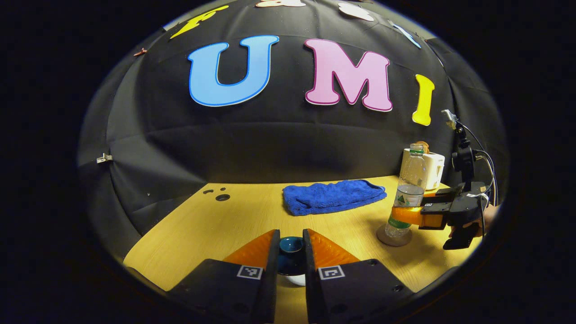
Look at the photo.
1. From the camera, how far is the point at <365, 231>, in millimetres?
Approx. 254 millimetres
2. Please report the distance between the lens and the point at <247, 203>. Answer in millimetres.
Approx. 437 millimetres
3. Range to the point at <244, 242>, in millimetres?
Approx. 254 millimetres
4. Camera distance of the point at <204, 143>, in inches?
Approx. 17.7 inches
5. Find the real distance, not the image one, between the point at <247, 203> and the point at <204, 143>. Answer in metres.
Approx. 0.285 metres
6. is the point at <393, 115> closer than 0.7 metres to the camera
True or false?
True
